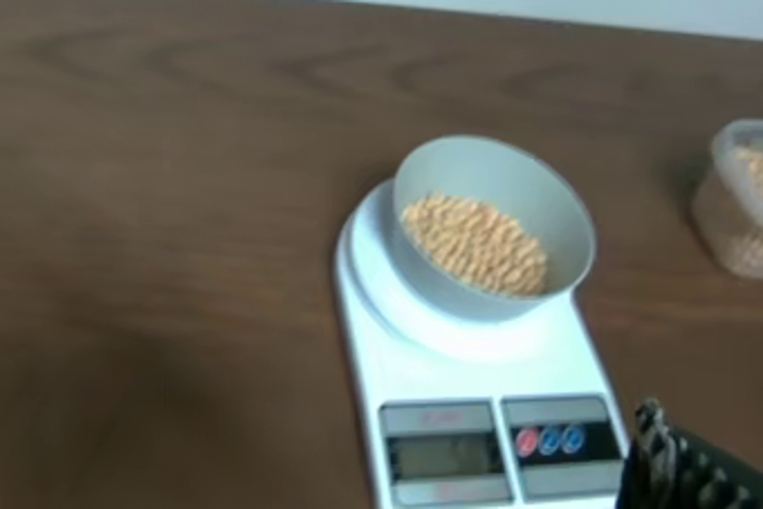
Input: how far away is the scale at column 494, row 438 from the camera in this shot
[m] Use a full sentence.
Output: By my estimate, the scale at column 494, row 438 is 0.397m from the camera.
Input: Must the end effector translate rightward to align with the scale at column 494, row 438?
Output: yep
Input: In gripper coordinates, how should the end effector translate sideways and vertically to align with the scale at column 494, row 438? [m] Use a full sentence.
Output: The in-plane displacement from the gripper axis to the scale at column 494, row 438 amounts to 0.114m to the right and 0.217m down.
